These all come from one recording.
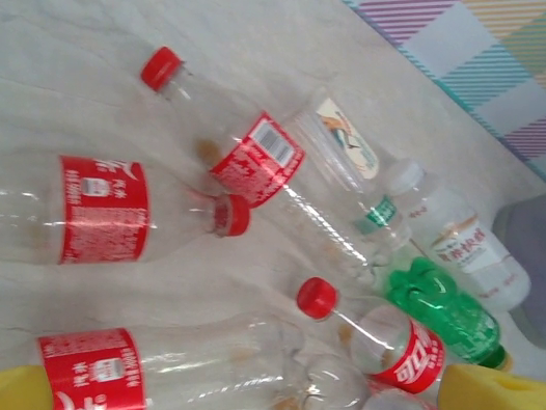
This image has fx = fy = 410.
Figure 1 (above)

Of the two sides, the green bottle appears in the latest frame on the right.
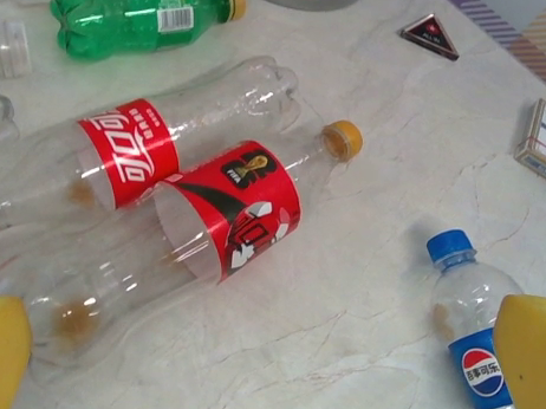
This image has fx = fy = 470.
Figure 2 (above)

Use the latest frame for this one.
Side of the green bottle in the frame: left.
